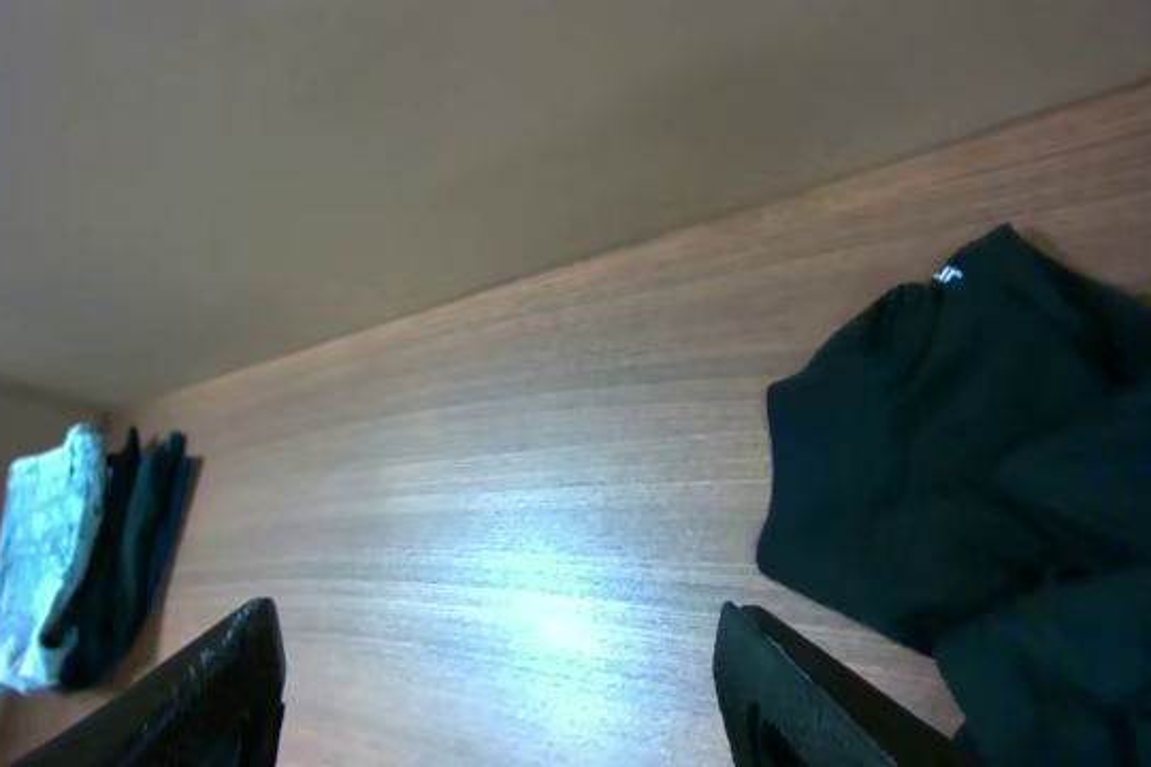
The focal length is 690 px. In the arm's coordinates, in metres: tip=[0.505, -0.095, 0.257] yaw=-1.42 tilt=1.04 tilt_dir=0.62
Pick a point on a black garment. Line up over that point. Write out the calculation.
Black garment: at (987, 418)
Where the gripper would land: (910, 692)
Offset right in the image ≈ 0.055 m
Offset up in the image ≈ 0.098 m
Image right, in the arm's axes = (cos(yaw), sin(yaw)) = (cos(-1.42), sin(-1.42)) = (0.150, -0.989)
Image up, in the arm's axes = (-sin(yaw), cos(yaw)) = (0.989, 0.150)
Move = offset right × image right + offset up × image up = 0.055 × (0.150, -0.989) + 0.098 × (0.989, 0.150) = (0.105, -0.040) m
Goal = tip + move = (0.505, -0.095) + (0.105, -0.040) = (0.610, -0.135) m
Distance to move = √(0.105² + (-0.040)²) = 0.112 m
Lined up to begin with (within 0.02 m)? 0.112 ≥ 0.02, so no
